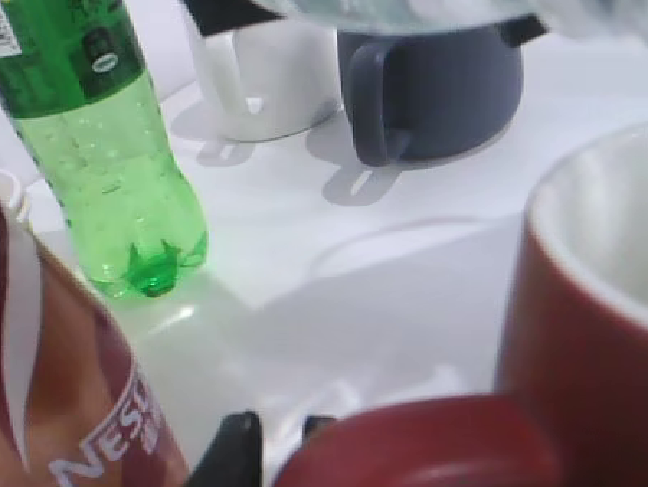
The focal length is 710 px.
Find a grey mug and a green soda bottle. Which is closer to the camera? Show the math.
Grey mug: pixel (429, 84), depth ~ 31.9 cm
Green soda bottle: pixel (75, 114), depth ~ 26.4 cm
Compare the depths: 26.4 < 31.9
Closer to the camera: green soda bottle
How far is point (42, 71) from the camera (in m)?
0.252
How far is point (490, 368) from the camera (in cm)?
22.9
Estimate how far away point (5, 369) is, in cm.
14.2
